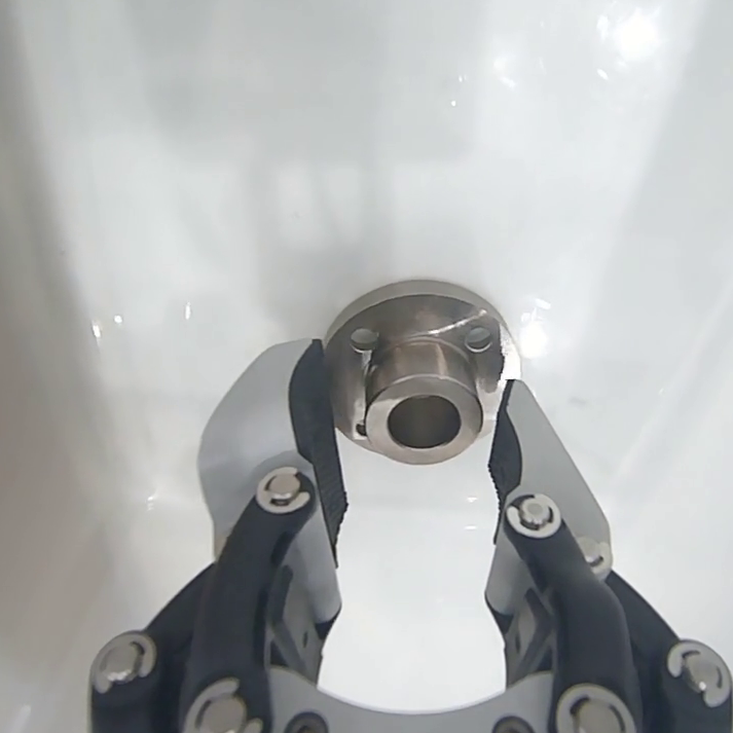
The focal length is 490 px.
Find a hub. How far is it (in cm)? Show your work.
Position in the image: (416, 381)
Edge pixels: (379, 453), (444, 283)
Apparent span = sqrt((444 - 379)^2 + (453 - 283)^2) = 182 px
Actual span ≈ 4.9 cm
Depth = focal length * actual span / apparent span = 490 * 4.9 / 182 = 13.2 cm
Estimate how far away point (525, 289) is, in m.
0.131
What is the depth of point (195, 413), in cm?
14.7
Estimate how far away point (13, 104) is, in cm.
9.3
